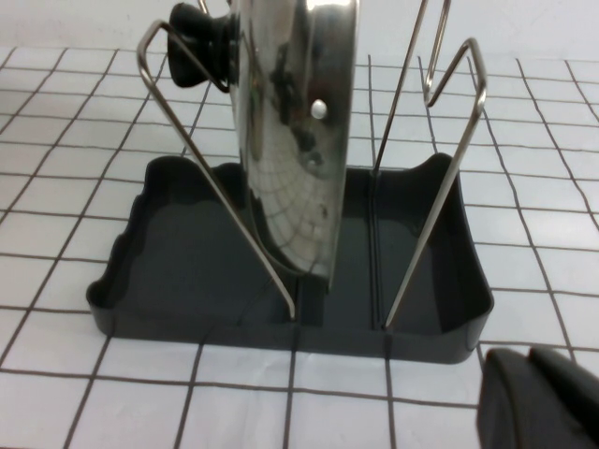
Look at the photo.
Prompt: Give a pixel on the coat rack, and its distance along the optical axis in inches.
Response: There isn't a coat rack in this view.

